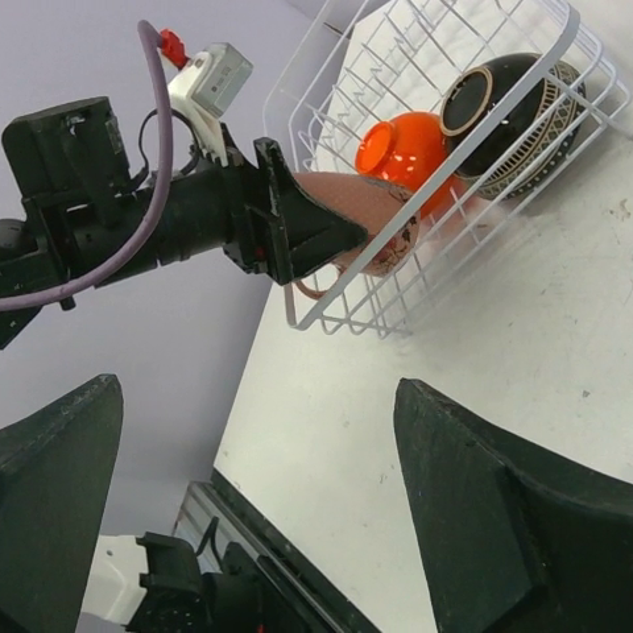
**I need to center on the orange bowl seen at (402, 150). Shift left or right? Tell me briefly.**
Right.

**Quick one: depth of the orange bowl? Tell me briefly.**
Around 504 mm.

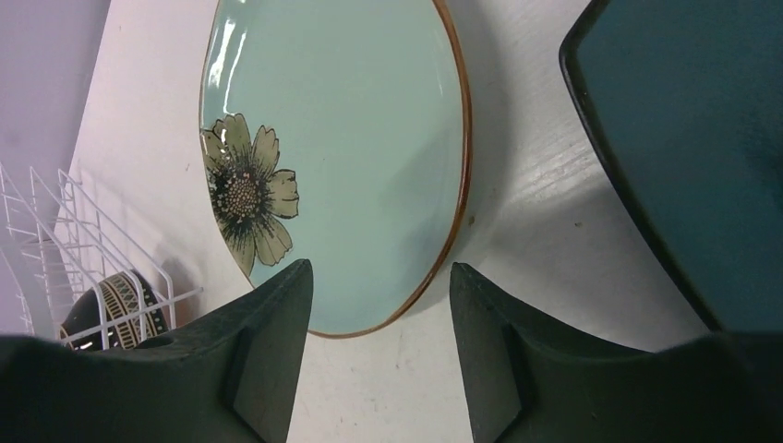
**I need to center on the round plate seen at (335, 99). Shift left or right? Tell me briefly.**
Left.

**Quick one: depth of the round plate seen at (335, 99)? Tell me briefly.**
Around 202 mm.

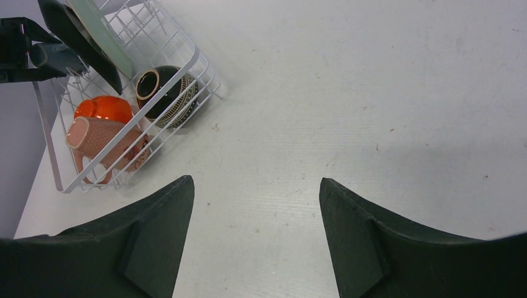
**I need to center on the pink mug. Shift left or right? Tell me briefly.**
Left.

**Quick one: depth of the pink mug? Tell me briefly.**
Around 396 mm.

